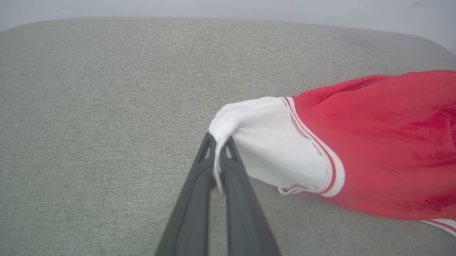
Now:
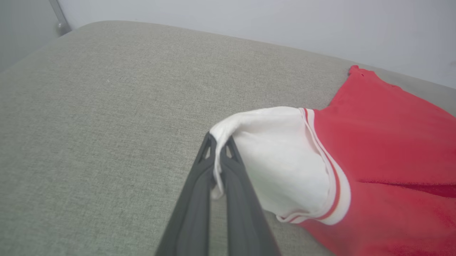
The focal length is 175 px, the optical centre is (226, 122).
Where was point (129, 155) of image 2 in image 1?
[56, 218]
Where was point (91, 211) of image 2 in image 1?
out of view
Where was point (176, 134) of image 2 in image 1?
[102, 181]
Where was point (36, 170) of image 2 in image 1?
out of view
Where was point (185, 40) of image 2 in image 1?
[108, 38]
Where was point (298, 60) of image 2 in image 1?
[245, 40]
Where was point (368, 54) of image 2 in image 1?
[329, 9]
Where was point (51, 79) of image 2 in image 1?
out of view
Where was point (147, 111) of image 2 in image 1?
[66, 158]
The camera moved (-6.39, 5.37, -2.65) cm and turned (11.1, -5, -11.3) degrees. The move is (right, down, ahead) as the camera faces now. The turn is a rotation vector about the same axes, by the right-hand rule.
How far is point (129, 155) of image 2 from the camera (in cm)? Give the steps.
Match in image 1: (56, 218)
Lens distortion: too large to triangulate
Depth: about 17.5 cm
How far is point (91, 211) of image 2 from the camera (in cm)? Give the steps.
Match in image 1: out of view, so can't triangulate
Depth: about 14.4 cm
